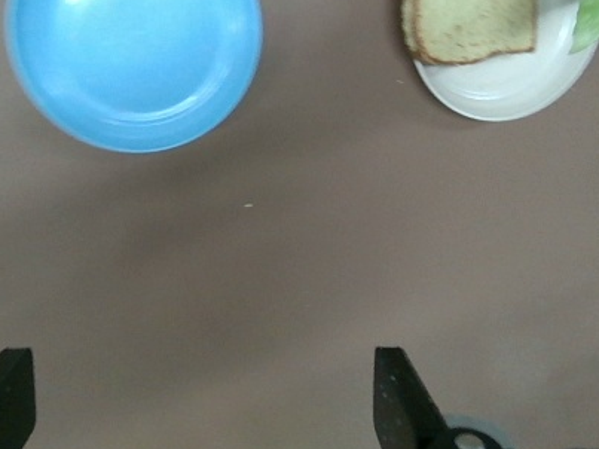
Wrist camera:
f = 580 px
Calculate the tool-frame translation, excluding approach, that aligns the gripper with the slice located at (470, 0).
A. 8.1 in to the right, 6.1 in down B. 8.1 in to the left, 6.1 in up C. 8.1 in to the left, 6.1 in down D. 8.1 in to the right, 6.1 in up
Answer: D. 8.1 in to the right, 6.1 in up
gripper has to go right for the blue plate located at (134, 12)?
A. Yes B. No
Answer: B. No
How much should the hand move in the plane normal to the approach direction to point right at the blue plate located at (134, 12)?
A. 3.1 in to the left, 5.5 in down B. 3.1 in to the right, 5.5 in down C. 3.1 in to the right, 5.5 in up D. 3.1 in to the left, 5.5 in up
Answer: D. 3.1 in to the left, 5.5 in up
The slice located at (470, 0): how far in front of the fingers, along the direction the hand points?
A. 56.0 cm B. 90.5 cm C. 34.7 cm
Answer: C. 34.7 cm
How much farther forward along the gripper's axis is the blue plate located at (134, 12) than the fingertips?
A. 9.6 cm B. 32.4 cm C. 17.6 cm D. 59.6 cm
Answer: B. 32.4 cm
